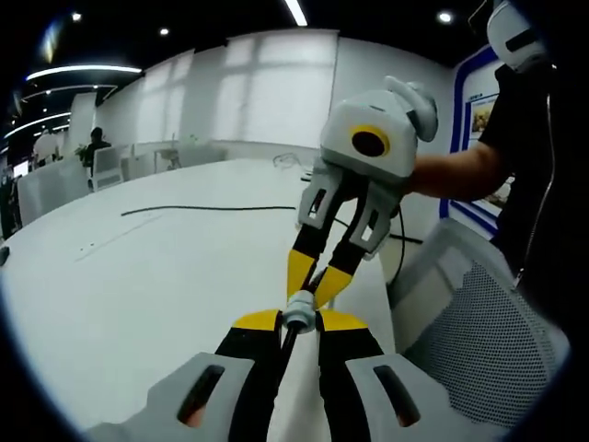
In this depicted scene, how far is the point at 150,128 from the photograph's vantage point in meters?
2.69

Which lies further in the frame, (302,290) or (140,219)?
(140,219)

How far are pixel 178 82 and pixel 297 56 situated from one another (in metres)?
2.19

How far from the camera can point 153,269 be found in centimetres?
27.1

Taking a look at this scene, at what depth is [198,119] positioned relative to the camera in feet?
8.16

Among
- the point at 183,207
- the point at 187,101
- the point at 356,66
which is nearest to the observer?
the point at 183,207

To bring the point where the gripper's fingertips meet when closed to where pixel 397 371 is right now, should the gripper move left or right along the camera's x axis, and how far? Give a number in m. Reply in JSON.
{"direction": "right", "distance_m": 0.031}

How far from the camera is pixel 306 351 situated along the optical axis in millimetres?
193

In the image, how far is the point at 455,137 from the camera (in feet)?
5.28

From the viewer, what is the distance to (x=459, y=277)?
7.33 inches

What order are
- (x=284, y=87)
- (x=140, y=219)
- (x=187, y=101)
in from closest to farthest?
(x=140, y=219) → (x=284, y=87) → (x=187, y=101)

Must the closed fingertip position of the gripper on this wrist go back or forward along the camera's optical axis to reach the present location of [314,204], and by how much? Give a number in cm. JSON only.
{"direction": "forward", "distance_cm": 5.3}

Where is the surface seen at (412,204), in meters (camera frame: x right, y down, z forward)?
(1.461, -0.237, 2.152)

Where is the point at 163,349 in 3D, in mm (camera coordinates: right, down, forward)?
(-156, 146, 150)

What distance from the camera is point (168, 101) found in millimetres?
2440

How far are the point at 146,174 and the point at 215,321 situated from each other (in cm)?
364.0

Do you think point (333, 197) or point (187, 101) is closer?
point (333, 197)

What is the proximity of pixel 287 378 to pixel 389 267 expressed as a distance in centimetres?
193.6

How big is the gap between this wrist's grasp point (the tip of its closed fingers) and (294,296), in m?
0.02

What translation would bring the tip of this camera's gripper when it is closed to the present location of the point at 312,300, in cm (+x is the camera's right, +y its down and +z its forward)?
(0.7, -0.4, 1.5)

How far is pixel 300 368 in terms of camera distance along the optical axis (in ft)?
0.56

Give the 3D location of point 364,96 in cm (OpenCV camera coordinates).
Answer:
(4.8, -9.1, 11.2)

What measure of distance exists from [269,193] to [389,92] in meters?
0.71

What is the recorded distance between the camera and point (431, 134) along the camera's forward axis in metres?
0.11

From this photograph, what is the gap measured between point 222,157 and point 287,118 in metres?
1.10

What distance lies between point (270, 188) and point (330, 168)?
0.74m
